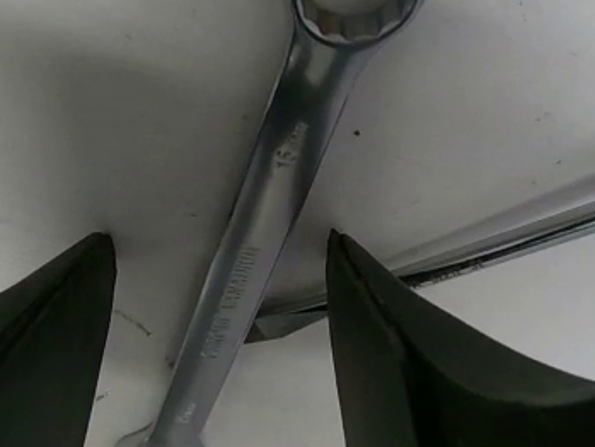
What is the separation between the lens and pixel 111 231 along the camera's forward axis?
0.471 ft

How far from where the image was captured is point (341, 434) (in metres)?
0.21

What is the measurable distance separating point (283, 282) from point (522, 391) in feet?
0.31

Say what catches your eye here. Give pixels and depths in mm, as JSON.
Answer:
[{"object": "silver wrench", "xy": [282, 188], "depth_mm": 134}]

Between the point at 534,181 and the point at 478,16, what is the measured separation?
1.68 inches

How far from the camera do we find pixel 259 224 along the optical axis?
0.14 m

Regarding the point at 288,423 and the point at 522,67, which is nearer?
the point at 522,67

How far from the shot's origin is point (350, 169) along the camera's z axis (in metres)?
0.14

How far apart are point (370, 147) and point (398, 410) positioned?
0.06 metres

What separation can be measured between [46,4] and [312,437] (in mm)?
152

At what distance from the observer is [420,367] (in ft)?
0.26

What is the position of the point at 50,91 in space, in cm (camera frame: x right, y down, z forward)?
(-4.5, -2.4, 11.8)

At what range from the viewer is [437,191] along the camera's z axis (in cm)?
14.2

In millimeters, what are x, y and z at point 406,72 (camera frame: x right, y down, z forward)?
(20, -27, 121)

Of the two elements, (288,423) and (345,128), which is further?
(288,423)

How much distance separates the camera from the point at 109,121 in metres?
0.12

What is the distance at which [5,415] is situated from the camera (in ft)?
0.27
